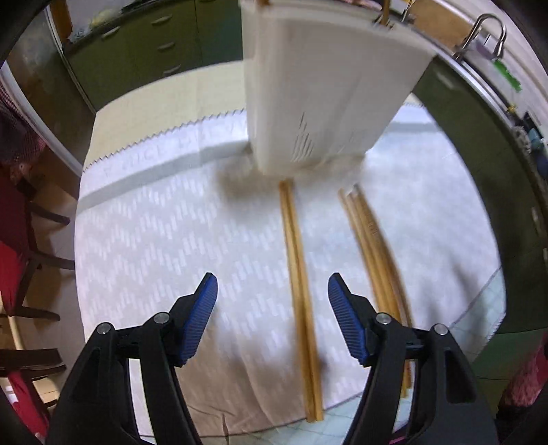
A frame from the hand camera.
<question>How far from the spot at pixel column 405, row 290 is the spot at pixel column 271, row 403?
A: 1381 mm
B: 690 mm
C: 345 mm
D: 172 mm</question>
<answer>D</answer>
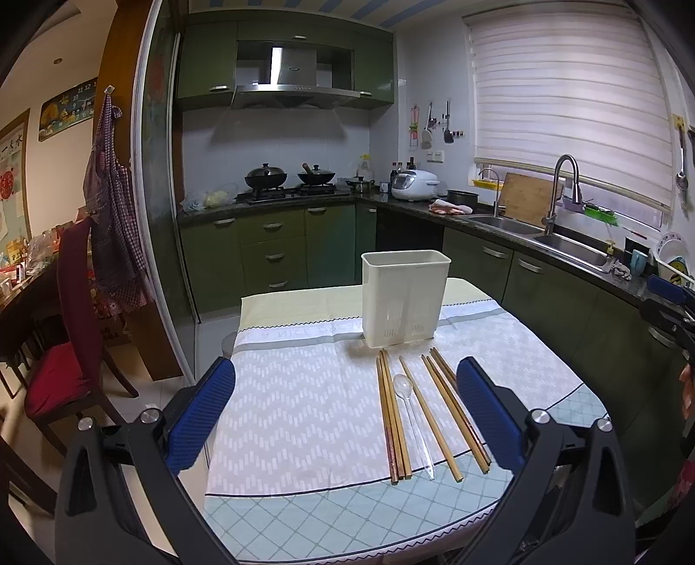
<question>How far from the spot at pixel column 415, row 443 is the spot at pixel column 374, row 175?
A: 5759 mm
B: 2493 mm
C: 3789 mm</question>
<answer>B</answer>
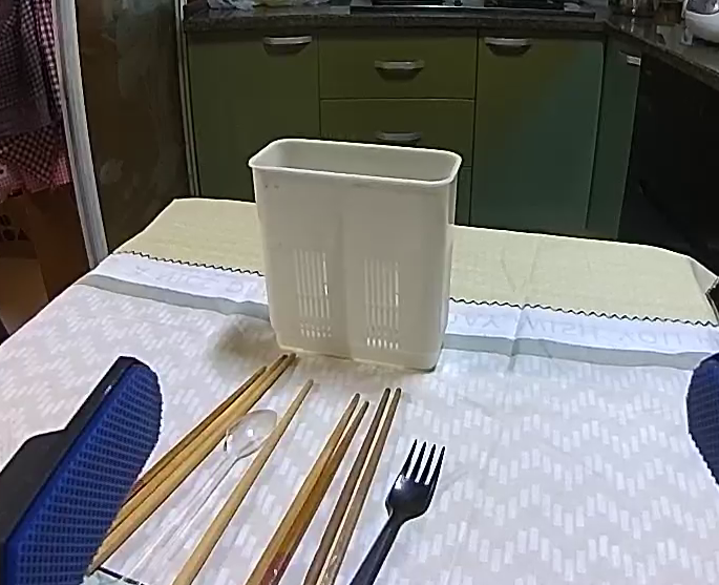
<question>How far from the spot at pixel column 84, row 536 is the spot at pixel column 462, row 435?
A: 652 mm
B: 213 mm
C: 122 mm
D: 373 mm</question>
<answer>D</answer>
